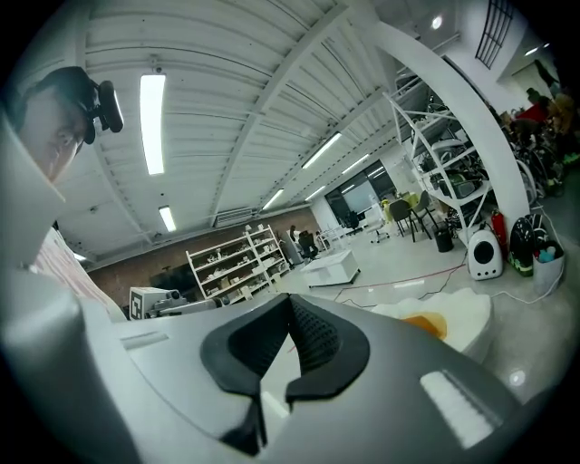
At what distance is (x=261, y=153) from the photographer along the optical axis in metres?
2.645

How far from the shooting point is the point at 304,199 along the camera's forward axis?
5.378 m

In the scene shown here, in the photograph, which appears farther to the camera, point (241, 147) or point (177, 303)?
point (241, 147)

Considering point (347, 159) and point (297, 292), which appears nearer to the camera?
point (297, 292)

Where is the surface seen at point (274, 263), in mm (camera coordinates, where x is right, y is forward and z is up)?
(-610, 4836, -1338)

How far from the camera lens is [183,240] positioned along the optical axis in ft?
12.653

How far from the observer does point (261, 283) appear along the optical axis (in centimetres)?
431.2

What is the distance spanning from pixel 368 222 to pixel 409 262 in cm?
212.5

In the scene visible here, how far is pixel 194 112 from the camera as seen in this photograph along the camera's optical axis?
3.869 ft

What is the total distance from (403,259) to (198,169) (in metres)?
3.804

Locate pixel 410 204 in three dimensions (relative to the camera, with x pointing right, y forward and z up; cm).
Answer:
(262.9, 242.5, 48.1)

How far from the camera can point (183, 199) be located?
8.640 feet

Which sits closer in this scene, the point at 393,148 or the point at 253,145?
the point at 253,145

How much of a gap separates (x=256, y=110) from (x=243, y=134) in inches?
17.96

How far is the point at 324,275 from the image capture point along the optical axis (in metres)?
2.321

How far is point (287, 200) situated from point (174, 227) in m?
4.245

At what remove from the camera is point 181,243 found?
12.429ft

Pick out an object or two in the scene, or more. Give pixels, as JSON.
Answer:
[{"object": "orange pillow", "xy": [426, 323]}, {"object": "seat", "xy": [467, 312]}]
